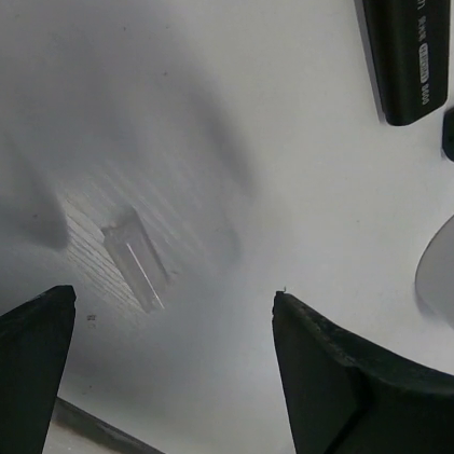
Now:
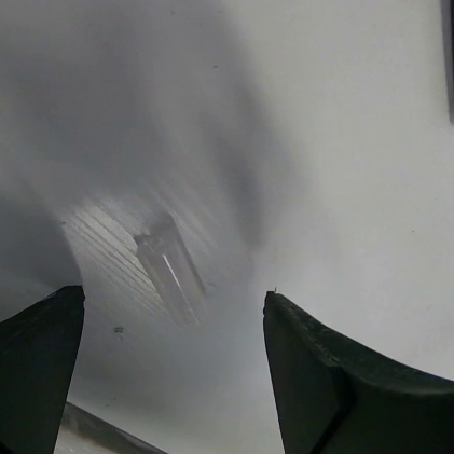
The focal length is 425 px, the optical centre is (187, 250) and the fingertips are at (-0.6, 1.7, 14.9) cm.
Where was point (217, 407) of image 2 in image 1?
[191, 395]
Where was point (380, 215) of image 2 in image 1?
[327, 207]
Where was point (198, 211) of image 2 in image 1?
[160, 205]
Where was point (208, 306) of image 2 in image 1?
[173, 293]
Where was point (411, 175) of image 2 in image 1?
[350, 170]
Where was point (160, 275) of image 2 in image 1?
[127, 264]
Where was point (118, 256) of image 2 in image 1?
[87, 246]
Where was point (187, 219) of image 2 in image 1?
[149, 212]
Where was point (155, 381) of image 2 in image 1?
[129, 369]
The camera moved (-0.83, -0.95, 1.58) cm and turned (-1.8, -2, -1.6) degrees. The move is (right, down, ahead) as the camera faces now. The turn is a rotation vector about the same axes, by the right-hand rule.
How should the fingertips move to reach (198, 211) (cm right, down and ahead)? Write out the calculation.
Match in image 1: (160, 205)
Lens distortion: small
Corrected for the turn = (160, 205) rotated by (1.8, 2, 1.6) degrees = (176, 191)
Shift in x = 176 - 198 = -22 px
Pixels from centre = 176 - 187 = -11 px
Depth = (focal length * move right - pixels from centre * move ahead) / shift = (425 * (-0.83) - (-11) * 1.58) / (-22) = (-352.75 - (-17.38)) / (-22) = -335.37 / (-22) = 15.2 cm
Right of the camera = (x - centre x) * depth / focal length = (198 - 187) * 15.2 / 425 = 0.4 cm
Down from the camera = (y - centre y) * depth / focal length = (211 - 250) * 15.2 / 425 = -1.4 cm
Offset = (right, down, depth) - fingertips = (0.4, -1.4, 15.2) - (-0.6, 1.7, 14.9) = (1.0, -3.1, 0.3) cm
Between the fingers? no
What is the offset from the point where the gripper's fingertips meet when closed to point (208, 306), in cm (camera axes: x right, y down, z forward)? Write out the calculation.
Match in image 1: (173, 293)
Lens distortion: small
Corrected for the turn = (173, 293) rotated by (1.8, 2, 1.6) degrees = (187, 279)
Shift in y = 279 - 306 = -27 px
Pixels from centre = 279 - 250 = 29 px
Depth = (focal length * move down - pixels from centre * move ahead) / shift = (425 * (-0.95) - 29 * 1.58) / (-27) = (-403.75 - 45.82) / (-27) = -449.57 / (-27) = 16.7 cm
Right of the camera = (x - centre x) * depth / focal length = (208 - 187) * 16.7 / 425 = 0.8 cm
Down from the camera = (y - centre y) * depth / focal length = (306 - 250) * 16.7 / 425 = 2.2 cm
Offset = (right, down, depth) - fingertips = (0.8, 2.2, 16.7) - (-0.6, 1.7, 14.9) = (1.4, 0.5, 1.8) cm
Between the fingers? maybe
